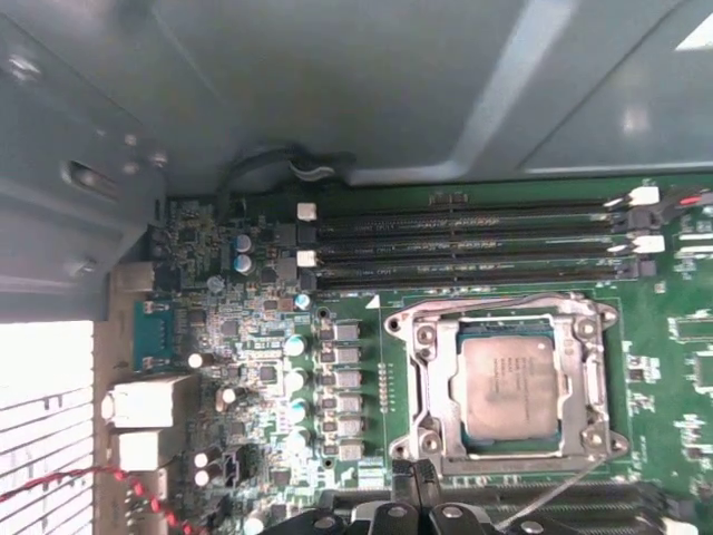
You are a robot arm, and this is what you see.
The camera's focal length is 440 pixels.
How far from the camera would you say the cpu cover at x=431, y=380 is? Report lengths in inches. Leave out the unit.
7.5
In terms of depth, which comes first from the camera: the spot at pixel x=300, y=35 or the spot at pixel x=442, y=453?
spot at pixel x=300, y=35
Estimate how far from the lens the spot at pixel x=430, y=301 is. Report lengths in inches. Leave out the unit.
7.8
